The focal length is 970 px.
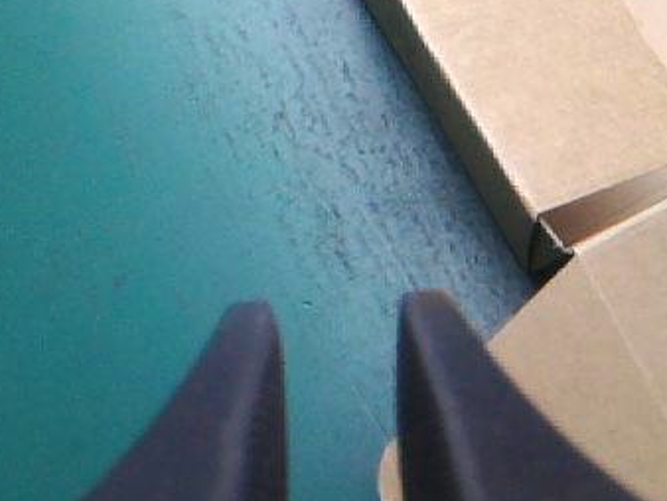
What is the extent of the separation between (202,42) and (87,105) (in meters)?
0.068

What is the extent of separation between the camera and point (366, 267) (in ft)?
1.482

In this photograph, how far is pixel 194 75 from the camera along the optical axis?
49.2 cm

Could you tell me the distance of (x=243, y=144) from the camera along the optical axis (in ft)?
1.565

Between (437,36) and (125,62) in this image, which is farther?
(125,62)

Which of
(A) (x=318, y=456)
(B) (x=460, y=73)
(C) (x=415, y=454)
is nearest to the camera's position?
(C) (x=415, y=454)

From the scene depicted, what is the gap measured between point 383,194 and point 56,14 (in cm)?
20.9

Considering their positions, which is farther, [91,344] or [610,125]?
[91,344]

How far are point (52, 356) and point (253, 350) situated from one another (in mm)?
388

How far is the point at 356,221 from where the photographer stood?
45.7 centimetres

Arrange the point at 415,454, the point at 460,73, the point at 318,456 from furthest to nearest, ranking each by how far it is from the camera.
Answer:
the point at 318,456 > the point at 460,73 > the point at 415,454

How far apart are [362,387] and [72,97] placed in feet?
0.696

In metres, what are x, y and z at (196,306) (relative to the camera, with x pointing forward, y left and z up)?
(0.462, 0.064, -0.026)

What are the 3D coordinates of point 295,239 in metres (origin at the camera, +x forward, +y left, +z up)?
(0.461, 0.018, 0.005)

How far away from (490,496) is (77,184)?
1.433 feet

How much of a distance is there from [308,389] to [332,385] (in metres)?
0.011

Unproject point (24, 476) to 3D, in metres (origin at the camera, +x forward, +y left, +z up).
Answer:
(0.457, 0.138, -0.099)

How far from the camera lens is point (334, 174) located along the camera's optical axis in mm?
465

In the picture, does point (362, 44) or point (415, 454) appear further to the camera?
point (362, 44)

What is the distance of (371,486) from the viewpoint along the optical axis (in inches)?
16.88

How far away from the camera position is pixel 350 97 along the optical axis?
0.473m

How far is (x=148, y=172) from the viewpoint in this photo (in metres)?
0.483

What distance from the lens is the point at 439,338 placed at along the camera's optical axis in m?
0.105
